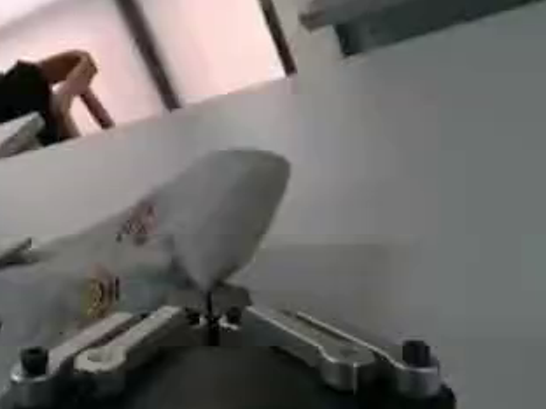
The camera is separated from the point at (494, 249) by 26.3 centimetres.
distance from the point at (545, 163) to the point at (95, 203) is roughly 33.5 centimetres
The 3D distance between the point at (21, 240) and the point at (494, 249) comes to 36.2 centimetres.
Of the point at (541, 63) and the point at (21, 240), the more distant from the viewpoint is the point at (21, 240).
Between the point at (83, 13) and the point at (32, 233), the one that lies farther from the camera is the point at (83, 13).
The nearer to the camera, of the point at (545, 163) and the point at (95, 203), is the point at (545, 163).
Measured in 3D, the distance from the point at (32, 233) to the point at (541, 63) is 40.4 centimetres.
